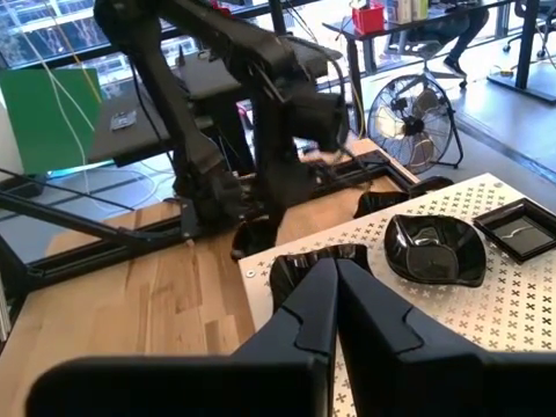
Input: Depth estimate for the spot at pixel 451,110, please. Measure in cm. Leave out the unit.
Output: 221
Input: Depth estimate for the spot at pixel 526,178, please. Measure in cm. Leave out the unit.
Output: 201
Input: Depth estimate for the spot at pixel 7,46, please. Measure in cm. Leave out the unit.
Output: 323
